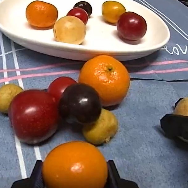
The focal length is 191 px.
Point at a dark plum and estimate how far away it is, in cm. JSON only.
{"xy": [79, 107], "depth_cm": 11.6}
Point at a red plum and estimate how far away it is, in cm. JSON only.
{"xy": [33, 115], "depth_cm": 12.1}
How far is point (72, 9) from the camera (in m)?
0.226
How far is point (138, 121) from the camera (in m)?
0.167
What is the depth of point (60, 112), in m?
0.128
